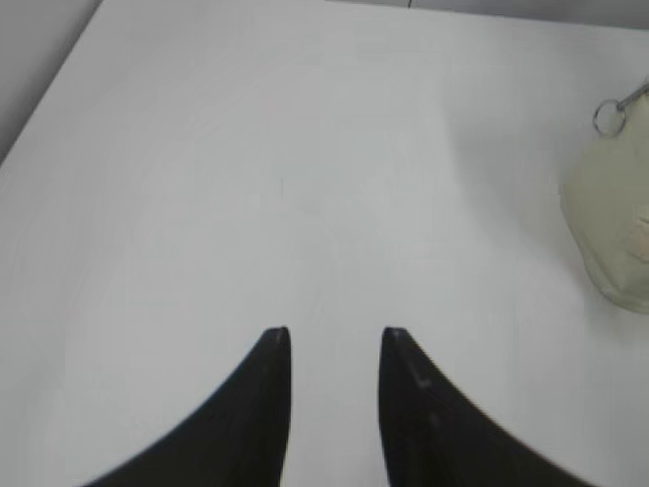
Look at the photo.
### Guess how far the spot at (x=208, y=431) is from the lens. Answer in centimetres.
It's about 7.5 centimetres away.

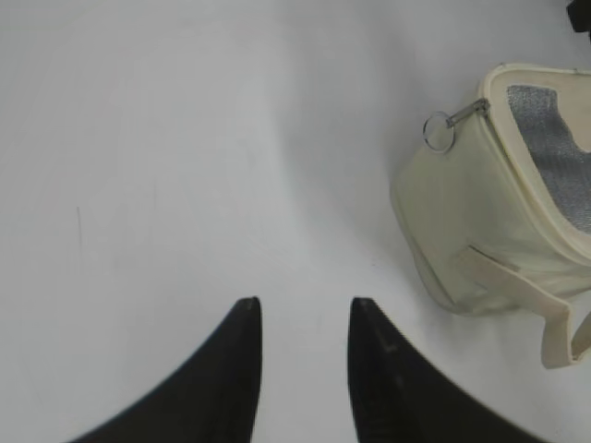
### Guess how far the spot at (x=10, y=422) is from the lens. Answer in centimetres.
It's about 26.9 centimetres away.

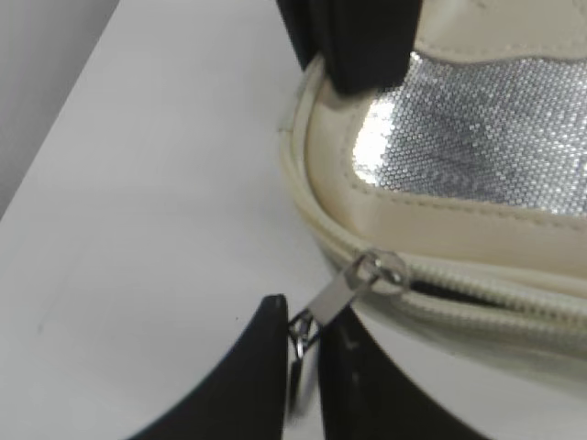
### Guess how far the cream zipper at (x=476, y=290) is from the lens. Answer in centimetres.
It's about 8.5 centimetres away.

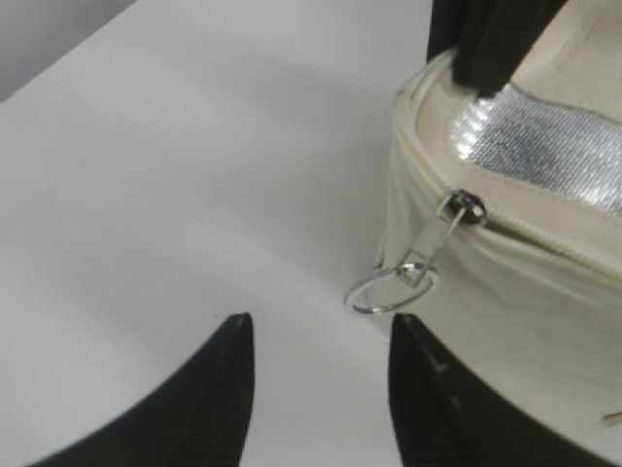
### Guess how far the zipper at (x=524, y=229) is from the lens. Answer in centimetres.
It's about 12.9 centimetres away.

